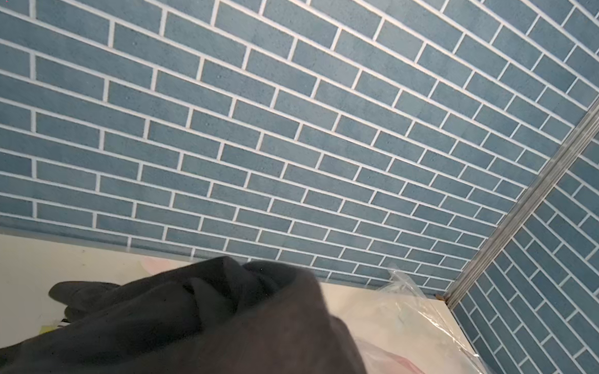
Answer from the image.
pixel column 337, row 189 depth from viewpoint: 29.9 inches
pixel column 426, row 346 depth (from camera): 30.9 inches
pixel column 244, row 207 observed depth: 29.2 inches
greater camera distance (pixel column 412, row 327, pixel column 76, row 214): Pixel column 412, row 327
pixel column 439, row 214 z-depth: 33.6 inches
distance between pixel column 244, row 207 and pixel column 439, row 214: 19.3 inches
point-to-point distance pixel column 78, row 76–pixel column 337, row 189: 18.9 inches
